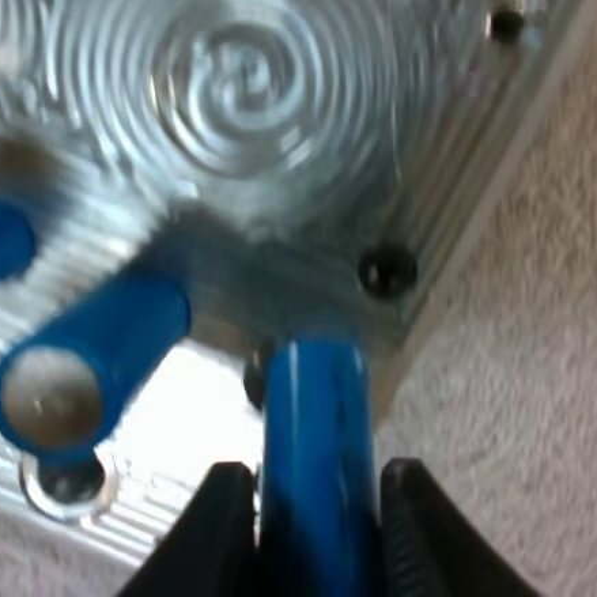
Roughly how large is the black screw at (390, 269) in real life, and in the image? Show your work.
Physical size ≈ 1.0 cm
Endpoints: (363, 288), (411, 255)
Size in pixels = √((411 - 363)² + (288 - 255)²) = 58 px
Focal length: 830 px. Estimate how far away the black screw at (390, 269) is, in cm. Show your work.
Depth = focal length × physical size / size in pixels = 830 × 1.0 / 58 = 14.3 cm
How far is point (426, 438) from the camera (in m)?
0.215
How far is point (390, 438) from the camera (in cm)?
21.6
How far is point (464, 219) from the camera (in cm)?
14.5
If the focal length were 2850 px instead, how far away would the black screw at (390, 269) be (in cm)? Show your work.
Depth = focal length × physical size / size in pixels = 2850 × 1.0 / 58 = 49.1 cm
